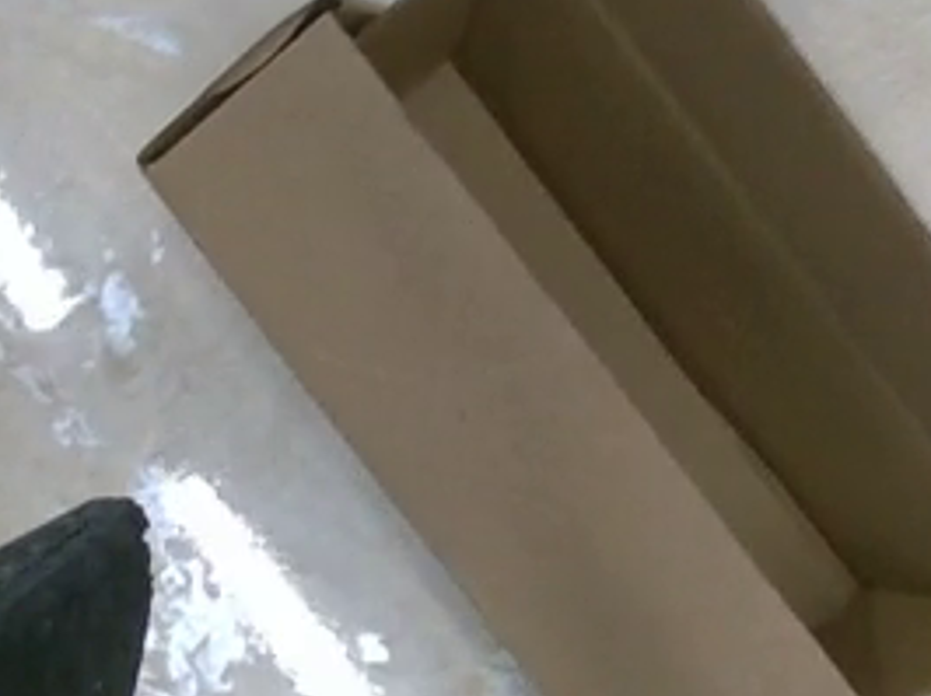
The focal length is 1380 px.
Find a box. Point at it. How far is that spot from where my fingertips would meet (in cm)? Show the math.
Where the fingertips would meet: at (543, 519), depth ~ 14.9 cm
Box: at (547, 218), depth ~ 34.6 cm
Forward = object depth - fingertip depth = 34.6 - 14.9 = 19.7 cm
Right of the fingertips ~ -0.1 cm
Down from the fingertips ~ -5.2 cm
Straight-line distance = sqrt(forward**2 + right**2 + down**2) = sqrt(19.7**2 + (-0.1)**2 + (-5.2)**2) = 20.4 cm
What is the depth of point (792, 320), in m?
0.278
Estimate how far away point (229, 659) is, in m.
0.350
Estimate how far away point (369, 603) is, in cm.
35.1
